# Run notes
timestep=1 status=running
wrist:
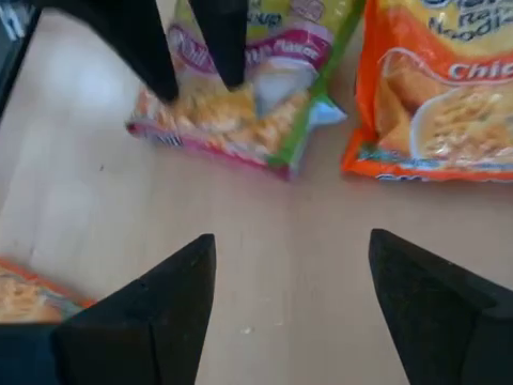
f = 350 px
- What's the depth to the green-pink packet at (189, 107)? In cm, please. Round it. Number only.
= 20
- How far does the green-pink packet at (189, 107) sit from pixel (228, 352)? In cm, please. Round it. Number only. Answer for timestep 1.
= 13
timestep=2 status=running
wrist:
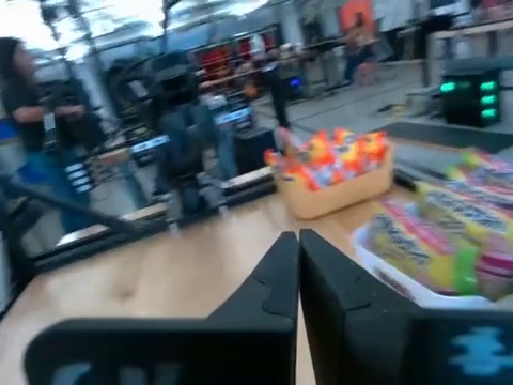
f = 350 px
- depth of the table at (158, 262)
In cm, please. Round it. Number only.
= 59
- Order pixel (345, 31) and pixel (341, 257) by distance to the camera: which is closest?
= pixel (341, 257)
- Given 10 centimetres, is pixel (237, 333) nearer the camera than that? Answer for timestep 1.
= No.
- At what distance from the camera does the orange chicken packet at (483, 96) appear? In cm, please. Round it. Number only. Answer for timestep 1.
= 13
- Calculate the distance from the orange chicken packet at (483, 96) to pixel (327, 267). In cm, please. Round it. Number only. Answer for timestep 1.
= 10
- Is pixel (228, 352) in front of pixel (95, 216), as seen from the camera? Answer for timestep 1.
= Yes.
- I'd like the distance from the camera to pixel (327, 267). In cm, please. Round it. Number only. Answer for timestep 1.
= 16
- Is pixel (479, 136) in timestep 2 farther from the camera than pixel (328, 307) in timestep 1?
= Yes.
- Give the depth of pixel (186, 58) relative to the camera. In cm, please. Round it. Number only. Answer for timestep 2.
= 53
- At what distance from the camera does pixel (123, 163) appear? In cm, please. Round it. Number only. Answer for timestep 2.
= 190
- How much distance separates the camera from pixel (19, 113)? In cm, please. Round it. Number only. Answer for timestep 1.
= 31
